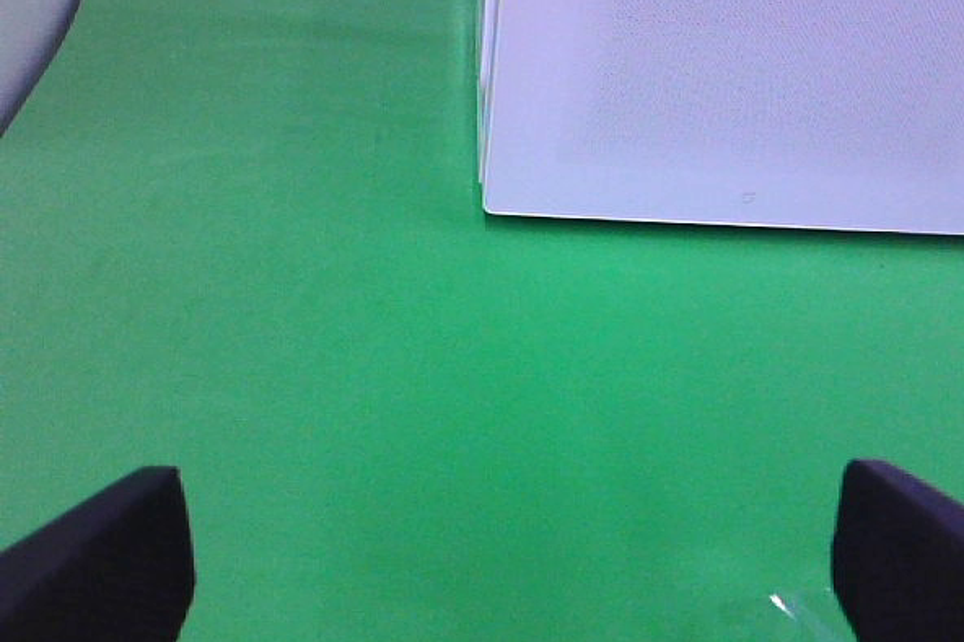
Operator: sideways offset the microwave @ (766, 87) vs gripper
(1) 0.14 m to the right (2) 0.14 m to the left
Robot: 1
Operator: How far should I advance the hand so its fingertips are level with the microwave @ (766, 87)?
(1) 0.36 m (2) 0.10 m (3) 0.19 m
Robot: 1
